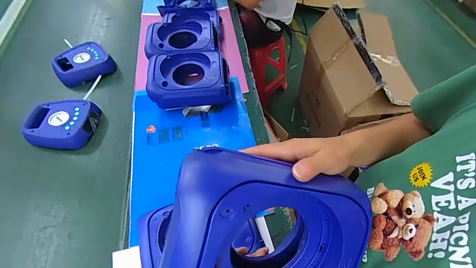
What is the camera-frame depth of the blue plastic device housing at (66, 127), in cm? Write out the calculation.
Edge pixels: (23, 124), (98, 124)
Physical span across the view ~ 21.9 cm
Span in pixels = 98 - 23 = 75 px
Focal length ~ 240 px
Distance = focal length * physical span / span in pixels = 240 * 21.9 / 75 = 70.1 cm
